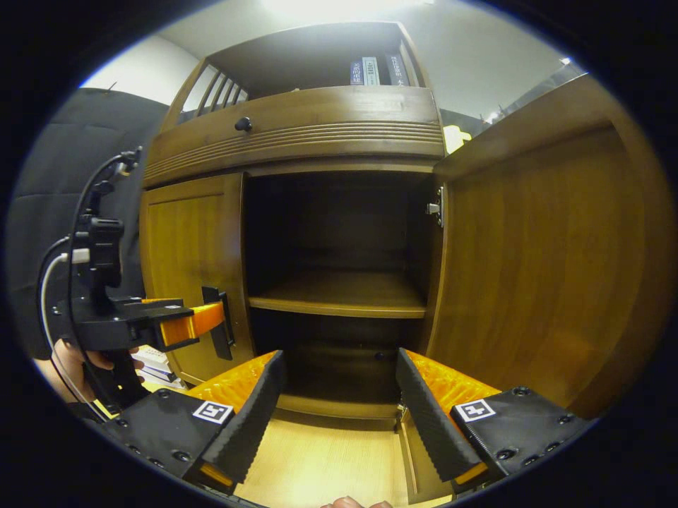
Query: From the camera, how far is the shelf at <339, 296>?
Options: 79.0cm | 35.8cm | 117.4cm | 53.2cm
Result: 35.8cm
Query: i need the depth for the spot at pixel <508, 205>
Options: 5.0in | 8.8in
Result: 5.0in
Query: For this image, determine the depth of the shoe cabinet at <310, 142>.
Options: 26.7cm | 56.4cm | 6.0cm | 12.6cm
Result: 26.7cm
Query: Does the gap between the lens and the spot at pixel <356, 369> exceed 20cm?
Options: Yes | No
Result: Yes
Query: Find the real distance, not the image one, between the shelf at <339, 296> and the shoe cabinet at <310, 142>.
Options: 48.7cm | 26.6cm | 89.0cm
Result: 26.6cm
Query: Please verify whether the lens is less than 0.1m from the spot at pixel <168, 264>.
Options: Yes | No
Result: No
